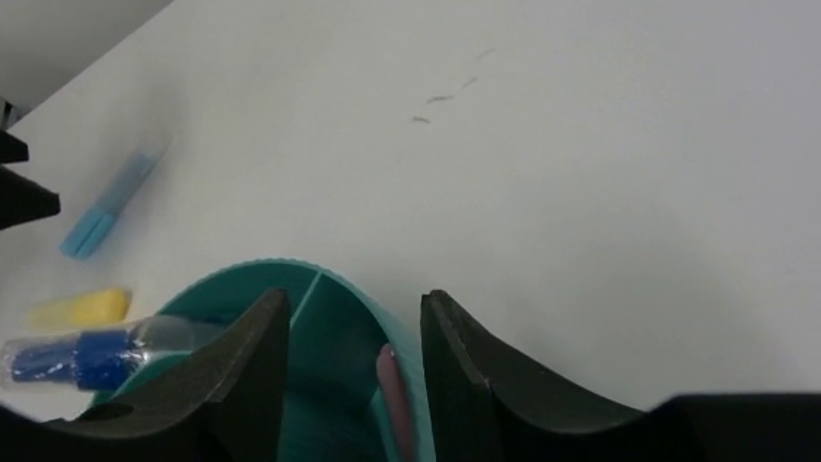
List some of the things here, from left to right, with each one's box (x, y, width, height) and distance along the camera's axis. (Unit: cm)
yellow marker: [28, 287, 103, 42], 38.8 cm
light blue marker: [60, 147, 105, 112], 44.6 cm

